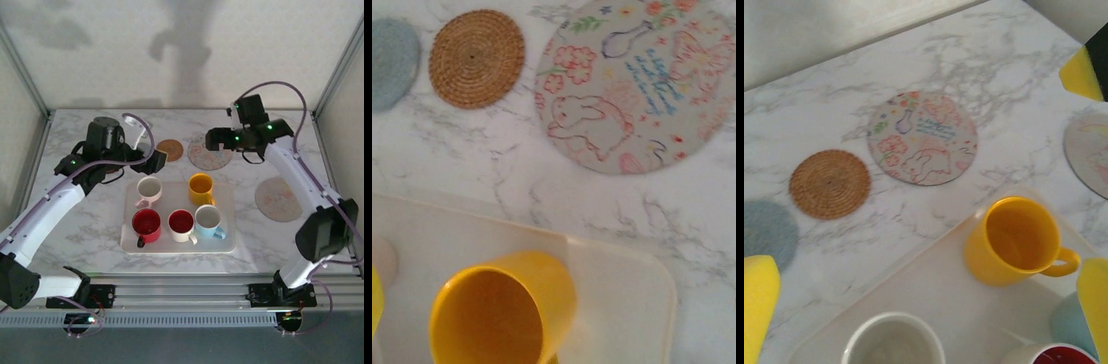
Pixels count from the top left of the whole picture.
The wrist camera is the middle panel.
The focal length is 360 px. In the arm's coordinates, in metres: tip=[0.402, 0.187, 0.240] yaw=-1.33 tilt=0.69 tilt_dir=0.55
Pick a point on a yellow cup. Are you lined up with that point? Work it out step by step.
Yellow cup: at (503, 310)
Where the gripper would land if lowered vertically: (625, 246)
Error right in the image ≈ -0.105 m
Error up in the image ≈ -0.055 m
Image right, in the arm's axes = (cos(yaw), sin(yaw)) = (cos(-1.33), sin(-1.33)) = (0.238, -0.971)
Image up, in the arm's axes = (-sin(yaw), cos(yaw)) = (0.971, 0.238)
Move = error right × image right + error up × image up = -0.105 × (0.238, -0.971) + (-0.055) × (0.971, 0.238) = (-0.078, 0.089) m
Target = tip + move = (0.402, 0.187) + (-0.078, 0.089) = (0.324, 0.276) m
Distance to move = √((-0.078)² + 0.089²) = 0.118 m
Lined up (within 0.02 m)? 0.118 ≥ 0.02, so no
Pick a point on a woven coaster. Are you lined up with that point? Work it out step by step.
Woven coaster: at (477, 58)
Where the gripper would land if lowered vertically: (625, 246)
Error right in the image ≈ -0.141 m
Error up in the image ≈ 0.184 m
Image right, in the arm's axes = (cos(yaw), sin(yaw)) = (cos(-1.33), sin(-1.33)) = (0.238, -0.971)
Image up, in the arm's axes = (-sin(yaw), cos(yaw)) = (0.971, 0.238)
Move = error right × image right + error up × image up = -0.141 × (0.238, -0.971) + 0.184 × (0.971, 0.238) = (0.145, 0.181) m
Target = tip + move = (0.402, 0.187) + (0.145, 0.181) = (0.547, 0.368) m
Distance to move = √(0.145² + 0.181²) = 0.232 m
Lined up (within 0.02 m)? 0.232 ≥ 0.02, so no
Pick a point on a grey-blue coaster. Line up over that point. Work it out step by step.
Grey-blue coaster: at (380, 64)
Where the gripper would land if lowered vertically: (625, 246)
Error right in the image ≈ -0.258 m
Error up in the image ≈ 0.191 m
Image right, in the arm's axes = (cos(yaw), sin(yaw)) = (cos(-1.33), sin(-1.33)) = (0.238, -0.971)
Image up, in the arm's axes = (-sin(yaw), cos(yaw)) = (0.971, 0.238)
Move = error right × image right + error up × image up = -0.258 × (0.238, -0.971) + 0.191 × (0.971, 0.238) = (0.124, 0.296) m
Target = tip + move = (0.402, 0.187) + (0.124, 0.296) = (0.526, 0.483) m
Distance to move = √(0.124² + 0.296²) = 0.321 m
Lined up to begin with (within 0.02 m)? 0.321 ≥ 0.02, so no
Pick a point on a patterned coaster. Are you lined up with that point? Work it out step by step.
Patterned coaster: at (637, 77)
Where the gripper would land if lowered vertically: (625, 246)
Error right in the image ≈ 0.017 m
Error up in the image ≈ 0.147 m
Image right, in the arm's axes = (cos(yaw), sin(yaw)) = (cos(-1.33), sin(-1.33)) = (0.238, -0.971)
Image up, in the arm's axes = (-sin(yaw), cos(yaw)) = (0.971, 0.238)
Move = error right × image right + error up × image up = 0.017 × (0.238, -0.971) + 0.147 × (0.971, 0.238) = (0.147, 0.018) m
Target = tip + move = (0.402, 0.187) + (0.147, 0.018) = (0.549, 0.205) m
Distance to move = √(0.147² + 0.018²) = 0.148 m
Lined up (within 0.02 m)? 0.148 ≥ 0.02, so no
